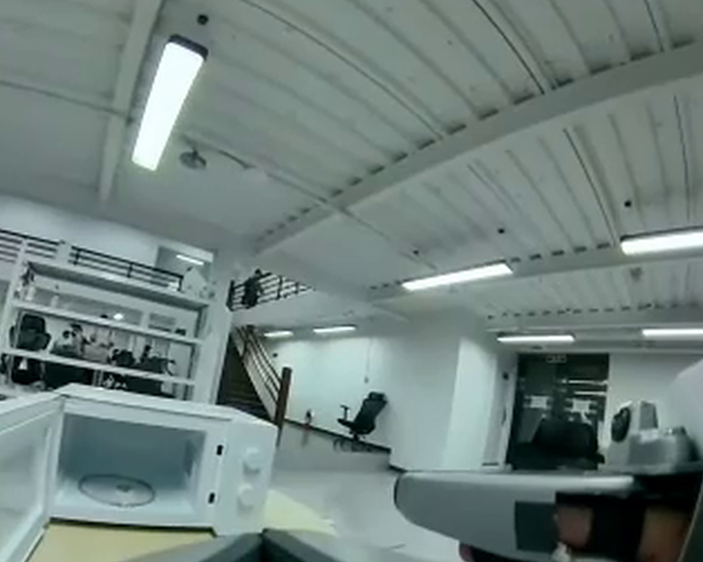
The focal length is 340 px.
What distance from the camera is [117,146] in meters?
2.207

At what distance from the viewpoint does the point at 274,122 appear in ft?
7.863

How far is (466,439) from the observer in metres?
5.256

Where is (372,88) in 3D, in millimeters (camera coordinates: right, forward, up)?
(170, 2104, 1197)

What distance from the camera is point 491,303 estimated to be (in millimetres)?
5378

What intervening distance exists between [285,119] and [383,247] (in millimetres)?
2060

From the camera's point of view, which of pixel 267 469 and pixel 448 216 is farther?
pixel 448 216

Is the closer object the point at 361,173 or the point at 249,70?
the point at 249,70

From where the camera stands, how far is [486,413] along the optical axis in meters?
5.731

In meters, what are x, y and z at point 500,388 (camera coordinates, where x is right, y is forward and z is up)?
(2.821, 6.065, -1.853)

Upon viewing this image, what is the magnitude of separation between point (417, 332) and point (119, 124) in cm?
504.2

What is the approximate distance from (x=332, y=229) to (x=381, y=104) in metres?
1.745

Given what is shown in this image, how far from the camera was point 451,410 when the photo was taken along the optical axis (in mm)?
5052

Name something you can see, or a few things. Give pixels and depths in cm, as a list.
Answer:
- microwave (133, 462): 62.1 cm

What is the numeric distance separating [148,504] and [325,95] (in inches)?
93.52

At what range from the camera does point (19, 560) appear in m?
0.201

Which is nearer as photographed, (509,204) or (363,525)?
(363,525)

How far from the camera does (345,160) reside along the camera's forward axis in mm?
2803
